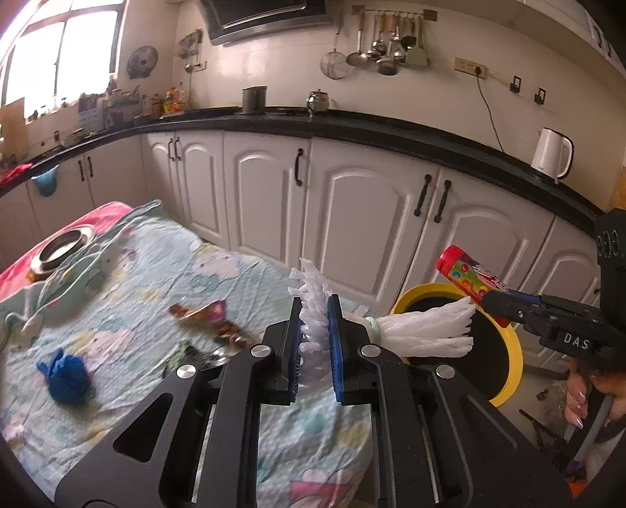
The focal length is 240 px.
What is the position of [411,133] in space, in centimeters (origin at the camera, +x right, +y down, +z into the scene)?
(36.7, -43.0, 77.2)

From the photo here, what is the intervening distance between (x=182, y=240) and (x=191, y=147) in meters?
0.827

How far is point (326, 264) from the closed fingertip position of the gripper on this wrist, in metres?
0.778

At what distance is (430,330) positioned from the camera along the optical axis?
0.417 ft

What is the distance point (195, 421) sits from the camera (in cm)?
5.3

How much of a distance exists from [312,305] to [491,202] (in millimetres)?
654

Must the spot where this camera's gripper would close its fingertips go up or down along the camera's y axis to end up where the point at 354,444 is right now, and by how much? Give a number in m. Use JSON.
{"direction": "down", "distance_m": 0.138}

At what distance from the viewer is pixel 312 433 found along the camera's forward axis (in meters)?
0.166

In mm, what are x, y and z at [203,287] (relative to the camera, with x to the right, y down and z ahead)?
(-152, 53, 307)

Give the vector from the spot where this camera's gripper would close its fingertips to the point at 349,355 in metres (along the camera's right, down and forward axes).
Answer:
(0.013, 0.002, -0.053)

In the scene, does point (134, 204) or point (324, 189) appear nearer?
point (324, 189)

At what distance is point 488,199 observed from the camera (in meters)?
0.522

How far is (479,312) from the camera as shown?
39.3 centimetres

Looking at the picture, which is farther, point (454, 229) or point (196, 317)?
point (454, 229)

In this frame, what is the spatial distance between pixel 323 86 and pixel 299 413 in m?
1.371

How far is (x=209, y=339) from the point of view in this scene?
0.788ft

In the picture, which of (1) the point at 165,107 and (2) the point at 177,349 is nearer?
(2) the point at 177,349

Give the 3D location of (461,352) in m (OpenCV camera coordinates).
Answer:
(0.091, 0.064, 0.117)

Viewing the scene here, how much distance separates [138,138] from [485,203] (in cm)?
178.9

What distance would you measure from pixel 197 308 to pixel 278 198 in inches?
25.57

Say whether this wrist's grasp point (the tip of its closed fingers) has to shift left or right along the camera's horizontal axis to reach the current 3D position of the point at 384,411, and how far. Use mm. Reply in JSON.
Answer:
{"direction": "right", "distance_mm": 19}

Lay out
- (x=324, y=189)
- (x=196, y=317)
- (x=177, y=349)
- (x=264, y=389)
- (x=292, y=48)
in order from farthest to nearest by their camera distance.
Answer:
(x=292, y=48)
(x=324, y=189)
(x=196, y=317)
(x=177, y=349)
(x=264, y=389)

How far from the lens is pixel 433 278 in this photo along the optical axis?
28.13 inches

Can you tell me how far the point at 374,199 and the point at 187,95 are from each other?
1.703m

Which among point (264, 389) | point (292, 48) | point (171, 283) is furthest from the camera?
point (292, 48)

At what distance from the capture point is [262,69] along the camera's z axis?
3.839 feet

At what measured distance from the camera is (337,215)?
78.5 centimetres
